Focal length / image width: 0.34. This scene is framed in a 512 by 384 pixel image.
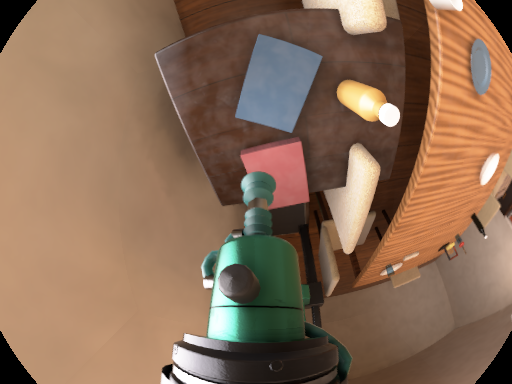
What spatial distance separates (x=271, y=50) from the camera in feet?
0.890

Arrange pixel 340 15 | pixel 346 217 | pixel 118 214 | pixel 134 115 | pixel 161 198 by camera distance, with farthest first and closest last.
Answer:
pixel 346 217 → pixel 161 198 → pixel 134 115 → pixel 118 214 → pixel 340 15

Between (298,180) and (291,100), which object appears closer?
(291,100)

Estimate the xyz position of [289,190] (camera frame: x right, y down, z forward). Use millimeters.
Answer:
(101, -5, 523)

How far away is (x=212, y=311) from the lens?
5.4 centimetres

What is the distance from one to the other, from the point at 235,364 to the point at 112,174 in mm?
487

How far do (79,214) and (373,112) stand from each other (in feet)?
2.014

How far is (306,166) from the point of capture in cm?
49.8

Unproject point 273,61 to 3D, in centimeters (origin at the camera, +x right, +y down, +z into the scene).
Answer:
(3.6, -26.6, 28.8)

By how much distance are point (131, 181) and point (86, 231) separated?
0.662 ft

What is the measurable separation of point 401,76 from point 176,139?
32.66 inches

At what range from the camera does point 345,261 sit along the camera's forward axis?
271.1 centimetres

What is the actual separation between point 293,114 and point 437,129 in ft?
1.938

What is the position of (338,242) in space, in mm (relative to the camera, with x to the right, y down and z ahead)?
(706, 432, 1346)

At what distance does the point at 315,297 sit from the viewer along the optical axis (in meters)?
1.015

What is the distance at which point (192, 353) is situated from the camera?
0.102 feet

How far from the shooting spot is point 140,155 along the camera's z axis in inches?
17.86

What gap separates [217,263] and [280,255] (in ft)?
0.090

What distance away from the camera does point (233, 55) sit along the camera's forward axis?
0.987 feet

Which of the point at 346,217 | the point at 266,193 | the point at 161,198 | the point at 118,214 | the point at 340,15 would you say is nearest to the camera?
the point at 266,193

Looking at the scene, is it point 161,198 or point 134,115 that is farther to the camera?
point 161,198

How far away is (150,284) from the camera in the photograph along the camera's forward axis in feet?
1.296
